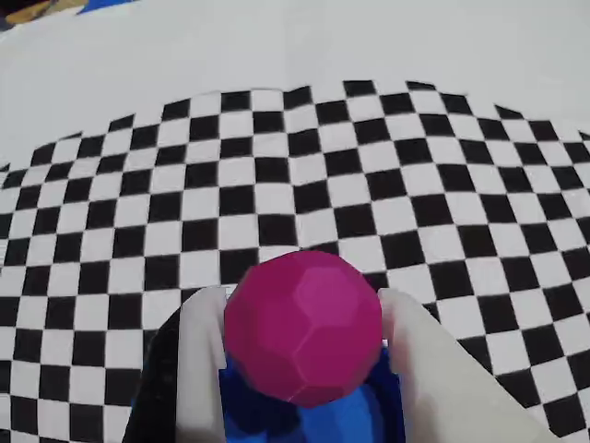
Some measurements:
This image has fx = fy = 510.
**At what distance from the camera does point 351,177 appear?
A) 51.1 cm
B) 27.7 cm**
B)

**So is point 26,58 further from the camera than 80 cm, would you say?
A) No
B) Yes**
A)

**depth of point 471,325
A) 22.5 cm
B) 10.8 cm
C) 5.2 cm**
A)

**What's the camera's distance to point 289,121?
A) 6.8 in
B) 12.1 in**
B)

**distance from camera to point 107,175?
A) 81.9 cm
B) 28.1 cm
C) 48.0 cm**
B)

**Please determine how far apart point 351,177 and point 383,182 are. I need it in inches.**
0.7 in

